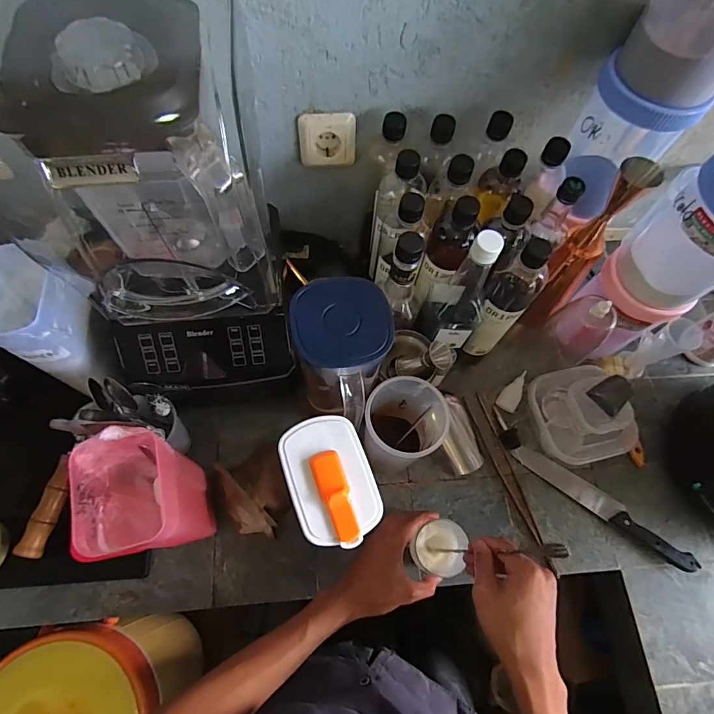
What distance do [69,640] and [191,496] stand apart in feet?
1.24

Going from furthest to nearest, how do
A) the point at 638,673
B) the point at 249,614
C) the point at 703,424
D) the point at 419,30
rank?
the point at 249,614, the point at 703,424, the point at 638,673, the point at 419,30

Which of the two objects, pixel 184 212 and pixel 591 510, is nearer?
pixel 184 212

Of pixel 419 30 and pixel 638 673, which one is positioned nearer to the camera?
pixel 419 30

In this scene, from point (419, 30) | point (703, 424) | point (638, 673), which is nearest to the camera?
point (419, 30)

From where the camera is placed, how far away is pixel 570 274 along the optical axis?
66.3cm

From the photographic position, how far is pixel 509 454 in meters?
0.66

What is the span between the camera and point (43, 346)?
18.64 inches

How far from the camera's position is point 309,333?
431mm

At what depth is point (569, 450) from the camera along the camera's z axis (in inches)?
25.90

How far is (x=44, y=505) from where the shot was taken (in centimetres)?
53.7

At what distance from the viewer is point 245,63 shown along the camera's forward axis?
1.678 feet

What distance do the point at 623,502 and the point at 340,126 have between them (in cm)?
71.0

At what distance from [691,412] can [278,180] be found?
29.34 inches

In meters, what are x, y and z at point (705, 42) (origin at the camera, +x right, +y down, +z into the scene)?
(0.367, -0.328, 0.472)

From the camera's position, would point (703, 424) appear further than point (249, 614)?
No

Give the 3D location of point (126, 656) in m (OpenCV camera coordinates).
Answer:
(-0.384, 0.500, 0.641)

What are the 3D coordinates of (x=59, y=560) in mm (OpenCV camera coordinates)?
(-443, 305, 581)

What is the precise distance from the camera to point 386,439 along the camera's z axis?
60.6 centimetres

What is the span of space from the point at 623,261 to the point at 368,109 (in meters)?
0.42

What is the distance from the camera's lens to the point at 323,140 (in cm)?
62.1

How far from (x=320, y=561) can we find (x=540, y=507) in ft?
1.15

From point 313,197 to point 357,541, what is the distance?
1.793 ft
